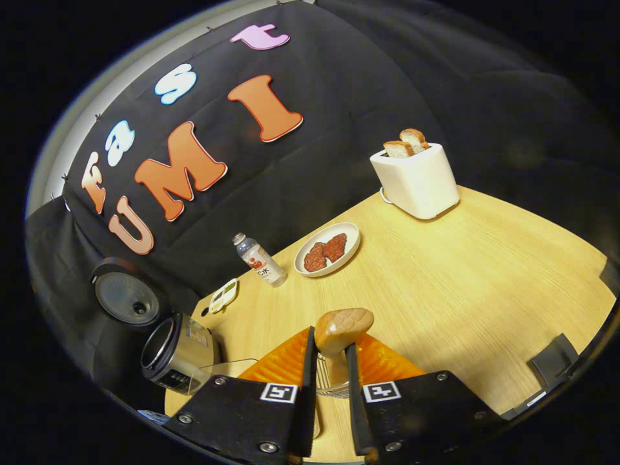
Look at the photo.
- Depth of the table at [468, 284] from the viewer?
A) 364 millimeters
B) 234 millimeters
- B)
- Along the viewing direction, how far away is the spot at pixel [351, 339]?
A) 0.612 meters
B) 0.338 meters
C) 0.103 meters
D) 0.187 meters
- C)
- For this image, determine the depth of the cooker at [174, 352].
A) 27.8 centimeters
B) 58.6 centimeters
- A)
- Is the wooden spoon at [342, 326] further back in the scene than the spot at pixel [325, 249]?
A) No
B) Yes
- A)
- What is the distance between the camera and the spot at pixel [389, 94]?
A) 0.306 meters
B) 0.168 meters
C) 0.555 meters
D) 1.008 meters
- C)
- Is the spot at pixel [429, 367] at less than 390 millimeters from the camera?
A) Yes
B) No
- A)
